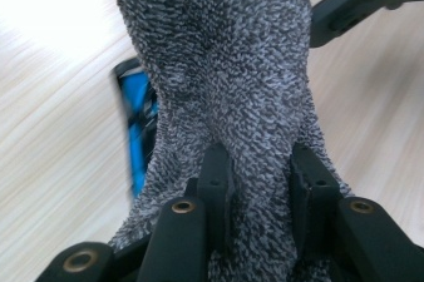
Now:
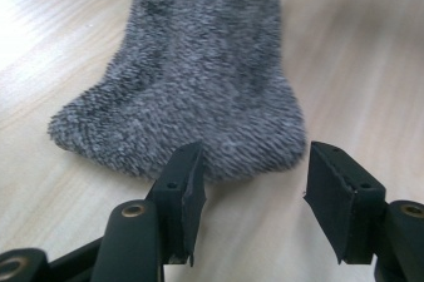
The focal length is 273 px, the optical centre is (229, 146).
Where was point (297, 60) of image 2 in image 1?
[380, 62]
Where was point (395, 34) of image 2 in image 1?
out of view
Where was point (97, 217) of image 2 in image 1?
hidden
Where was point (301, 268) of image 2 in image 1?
[380, 178]
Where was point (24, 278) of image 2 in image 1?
on the gripper
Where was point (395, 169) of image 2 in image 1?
out of view
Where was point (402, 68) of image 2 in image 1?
out of view
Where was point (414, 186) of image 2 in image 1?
out of view
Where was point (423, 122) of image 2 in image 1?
out of view
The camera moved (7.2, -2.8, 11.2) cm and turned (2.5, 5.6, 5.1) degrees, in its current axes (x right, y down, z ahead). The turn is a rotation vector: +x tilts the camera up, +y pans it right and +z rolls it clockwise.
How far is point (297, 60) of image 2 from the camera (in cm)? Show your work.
Same point in image 1: (380, 62)
Lens distortion: small
With the camera's turn undone = (380, 62) rotated by (-2.5, -5.6, -5.1) degrees = (338, 67)
Parallax in x = 338 - 297 = 41 px
Pixels from centre = 338 - 229 = 109 px
Depth = (focal length × move right - pixels from centre × move ahead) / parallax = (273 × 7.2 - 109 × 11.2) / 41 = (1965.6 - 1220.8) / 41 = 744.8 / 41 = 18.2 cm
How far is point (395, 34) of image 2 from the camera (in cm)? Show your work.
Same point in image 1: out of view, so can't triangulate
Depth by eye ≈ 20.3 cm
